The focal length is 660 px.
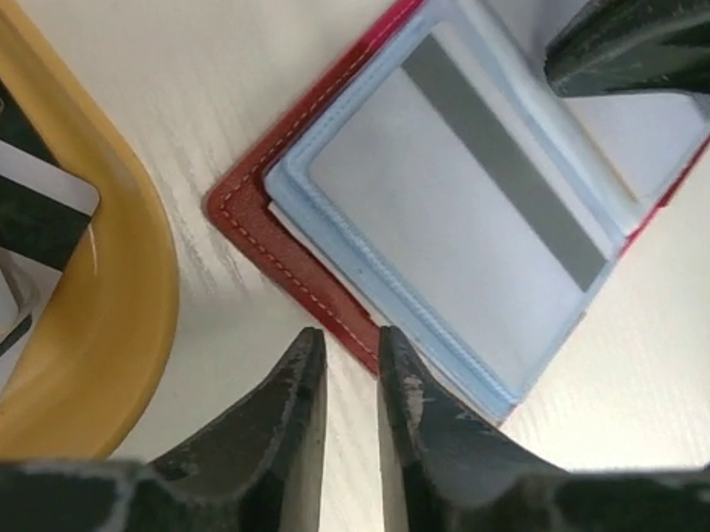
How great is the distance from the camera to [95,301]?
0.450 feet

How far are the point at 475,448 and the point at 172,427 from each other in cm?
9.3

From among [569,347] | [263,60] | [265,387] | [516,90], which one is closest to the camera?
[265,387]

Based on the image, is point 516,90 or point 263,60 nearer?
point 263,60

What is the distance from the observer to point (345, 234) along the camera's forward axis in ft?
0.514

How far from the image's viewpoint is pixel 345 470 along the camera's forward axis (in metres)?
0.174

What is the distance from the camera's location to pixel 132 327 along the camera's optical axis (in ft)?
0.407

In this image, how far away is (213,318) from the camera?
155 millimetres

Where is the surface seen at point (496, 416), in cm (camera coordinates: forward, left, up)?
(18.1, -3.9, -4.1)

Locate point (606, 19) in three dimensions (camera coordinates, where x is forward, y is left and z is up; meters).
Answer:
(0.146, -0.056, 0.055)

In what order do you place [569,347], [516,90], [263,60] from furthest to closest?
[569,347]
[516,90]
[263,60]

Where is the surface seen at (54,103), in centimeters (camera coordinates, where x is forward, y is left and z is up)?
(12.9, 5.9, 3.2)

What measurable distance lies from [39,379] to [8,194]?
3.8 centimetres

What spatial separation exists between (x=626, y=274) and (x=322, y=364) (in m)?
0.125

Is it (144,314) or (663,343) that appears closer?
(144,314)

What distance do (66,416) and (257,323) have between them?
48 millimetres

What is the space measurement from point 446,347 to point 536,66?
0.080m

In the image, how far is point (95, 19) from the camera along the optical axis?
138mm

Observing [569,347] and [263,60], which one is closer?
[263,60]

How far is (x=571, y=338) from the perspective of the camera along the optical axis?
0.667ft

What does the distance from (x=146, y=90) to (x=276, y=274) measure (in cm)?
5.0

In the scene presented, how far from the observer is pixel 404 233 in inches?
6.47

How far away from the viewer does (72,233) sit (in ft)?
0.440
